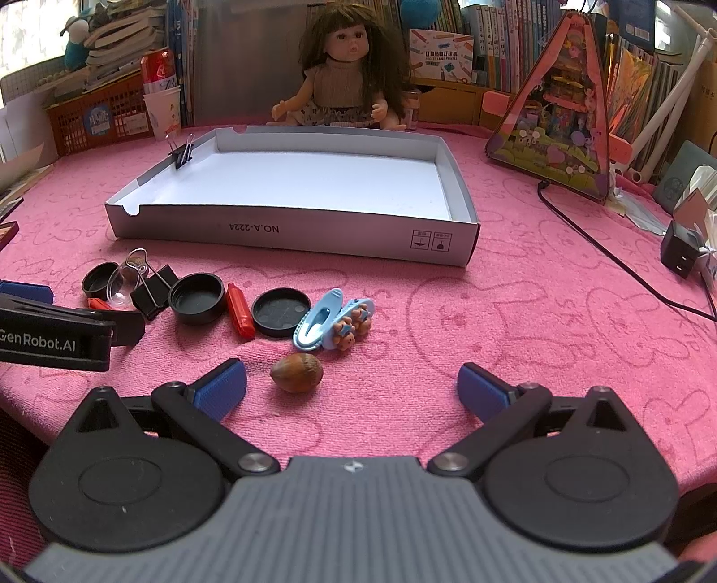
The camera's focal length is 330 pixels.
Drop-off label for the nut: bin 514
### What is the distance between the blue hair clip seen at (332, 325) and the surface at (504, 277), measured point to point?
roughly 0.134 m

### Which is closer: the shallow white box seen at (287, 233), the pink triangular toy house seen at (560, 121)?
the shallow white box

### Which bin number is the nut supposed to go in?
The nut should go in bin 514.

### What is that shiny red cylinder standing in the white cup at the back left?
It looks like a red drink can.

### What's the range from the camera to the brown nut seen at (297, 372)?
roughly 0.143 m

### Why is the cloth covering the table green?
The cloth on the table is actually pink, not green.

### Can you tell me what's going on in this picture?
A robot gripper is held over a cluttered table with a shallow box, some small items and a long-haired doll, with rows of books behind.

